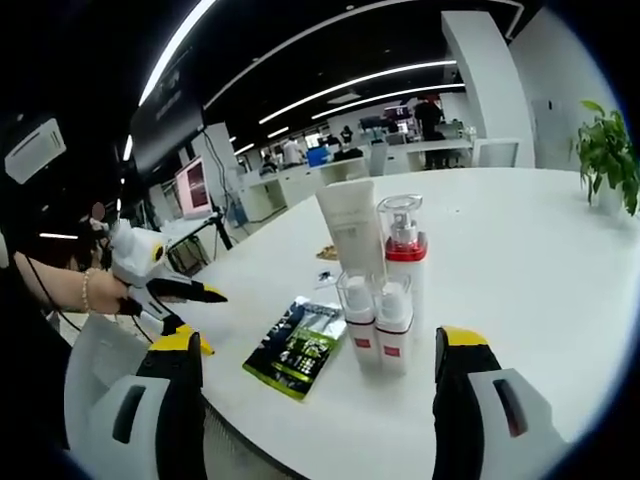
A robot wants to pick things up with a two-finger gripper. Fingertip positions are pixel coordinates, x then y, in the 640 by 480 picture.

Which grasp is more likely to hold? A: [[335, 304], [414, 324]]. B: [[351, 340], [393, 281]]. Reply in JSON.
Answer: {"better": "A", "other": "blocked"}

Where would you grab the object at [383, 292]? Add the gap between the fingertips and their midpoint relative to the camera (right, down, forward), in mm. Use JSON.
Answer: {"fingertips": [[335, 306], [418, 320]], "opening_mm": 77, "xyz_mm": [47, 61, 165]}

